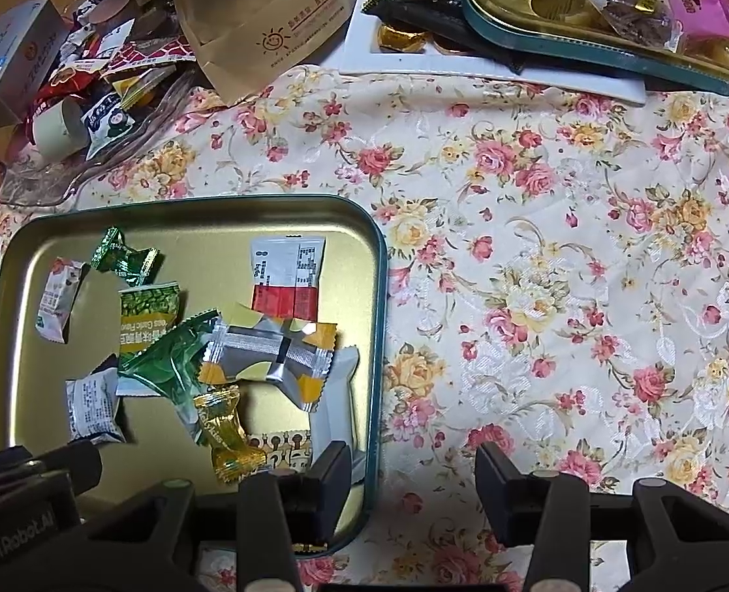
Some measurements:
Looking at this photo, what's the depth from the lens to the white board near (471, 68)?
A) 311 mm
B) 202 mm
A
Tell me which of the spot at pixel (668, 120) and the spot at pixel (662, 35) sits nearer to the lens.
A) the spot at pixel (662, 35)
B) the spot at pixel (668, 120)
A
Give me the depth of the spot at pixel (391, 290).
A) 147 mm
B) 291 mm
B
